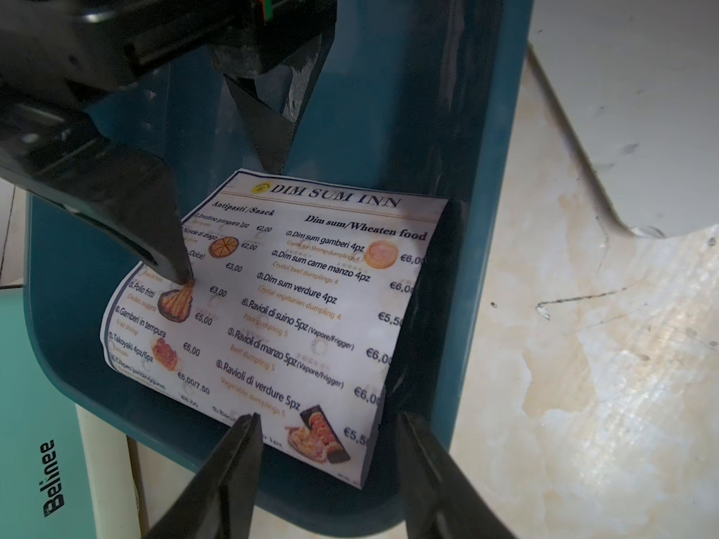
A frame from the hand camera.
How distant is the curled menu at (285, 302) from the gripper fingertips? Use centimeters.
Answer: 5 centimeters
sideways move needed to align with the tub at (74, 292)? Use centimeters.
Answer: Left: 16 centimeters
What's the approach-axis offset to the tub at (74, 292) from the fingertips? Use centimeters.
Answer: 11 centimeters
